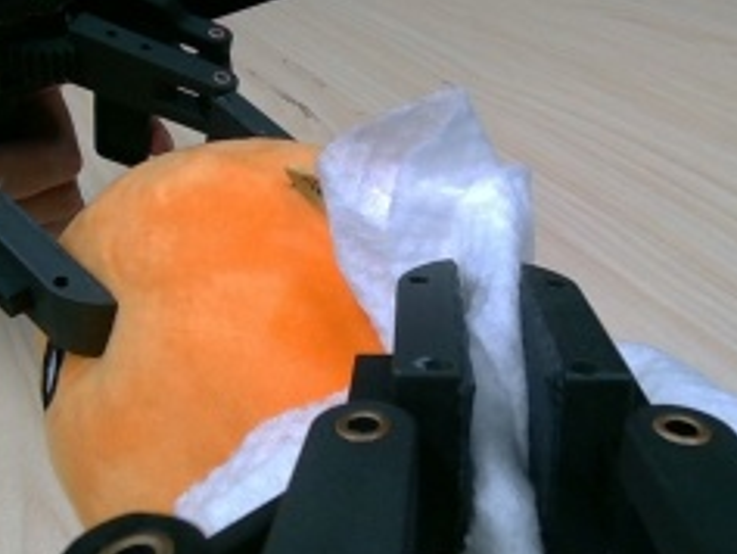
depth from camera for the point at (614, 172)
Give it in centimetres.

31.6 cm

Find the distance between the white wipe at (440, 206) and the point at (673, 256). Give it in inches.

7.3 in

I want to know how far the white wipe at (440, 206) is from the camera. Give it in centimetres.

12.0 cm

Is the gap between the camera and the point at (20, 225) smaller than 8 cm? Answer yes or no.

no

